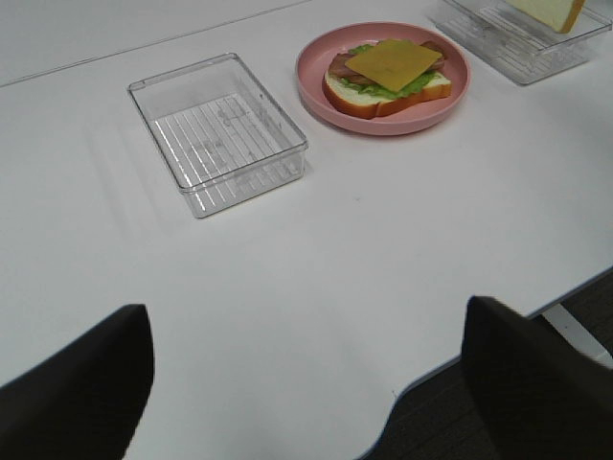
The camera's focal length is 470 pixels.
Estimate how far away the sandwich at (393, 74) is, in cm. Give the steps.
Actual span ≈ 15.0 cm
Edge pixels: (324, 92), (444, 62)
Span in the image = √((444 - 324)² + (92 - 62)²) = 124 px
Distance = focal length × actual span / span in the image = 470 × 15.0 / 124 = 56.9 cm
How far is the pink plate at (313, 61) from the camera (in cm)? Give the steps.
Actual span ≈ 20.4 cm
Edge pixels: (298, 78), (469, 78)
Span in the image = 469 - 298 = 171 px
Distance = focal length × actual span / span in the image = 470 × 20.4 / 171 = 56.1 cm
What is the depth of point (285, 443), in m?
0.331
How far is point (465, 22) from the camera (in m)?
0.636
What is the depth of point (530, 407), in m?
0.091
